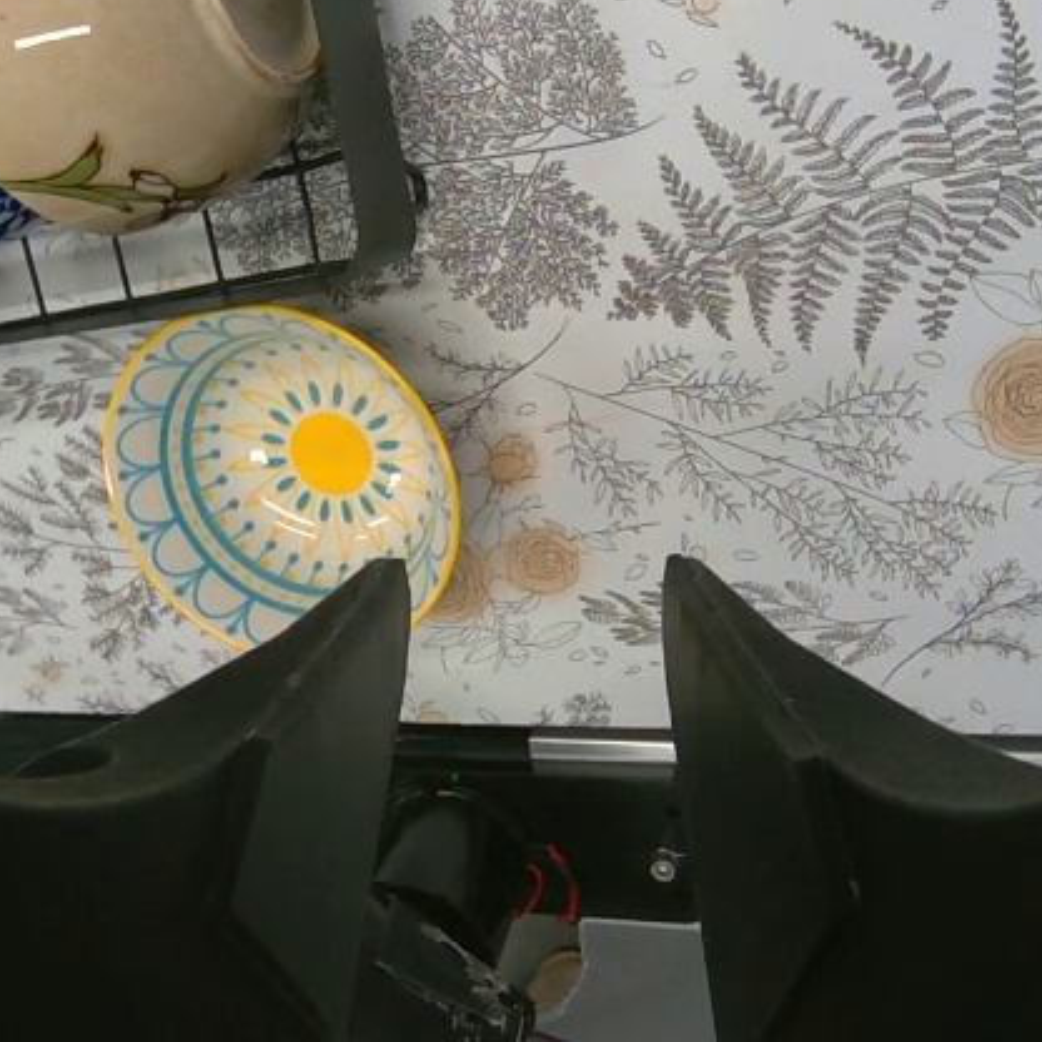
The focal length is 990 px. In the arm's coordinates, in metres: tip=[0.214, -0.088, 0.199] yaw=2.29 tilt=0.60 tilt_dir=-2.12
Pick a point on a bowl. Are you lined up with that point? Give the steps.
Bowl: pixel (98, 13)
Going straight down, the gripper lands at: (656, 343)
Gap right in the image: about -0.114 m
Gap up in the image: about 0.091 m
Image right, in the arm's axes = (cos(yaw), sin(yaw)) = (cos(2.29), sin(2.29)) = (-0.659, 0.752)
Image up, in the arm's axes = (-sin(yaw), cos(yaw)) = (-0.752, -0.659)
Move = gap right * image right + gap up * image up = -0.114 * (-0.659, 0.752) + 0.091 * (-0.752, -0.659) = (0.007, -0.146) m
New position = tip + move = (0.214, -0.088) + (0.007, -0.146) = (0.221, -0.234) m
Distance to move = sqrt(0.007^2 + (-0.146)^2) = 0.146 m
Lined up (within 0.02 m)? 0.146 >= 0.02, so no
